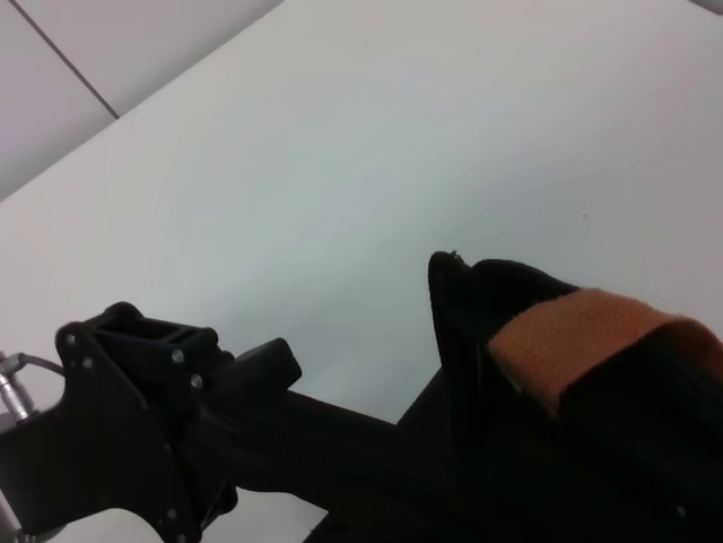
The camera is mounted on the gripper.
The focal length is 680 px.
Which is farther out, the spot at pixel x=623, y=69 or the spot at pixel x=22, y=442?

the spot at pixel x=623, y=69

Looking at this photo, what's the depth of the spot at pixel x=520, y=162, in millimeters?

472 mm

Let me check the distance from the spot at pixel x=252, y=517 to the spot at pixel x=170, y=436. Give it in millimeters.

207 mm

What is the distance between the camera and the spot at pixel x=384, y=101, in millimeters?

553 mm

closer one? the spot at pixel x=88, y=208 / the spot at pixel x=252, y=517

the spot at pixel x=252, y=517

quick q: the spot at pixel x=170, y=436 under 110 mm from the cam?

no

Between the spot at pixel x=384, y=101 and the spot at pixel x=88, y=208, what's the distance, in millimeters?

280 mm

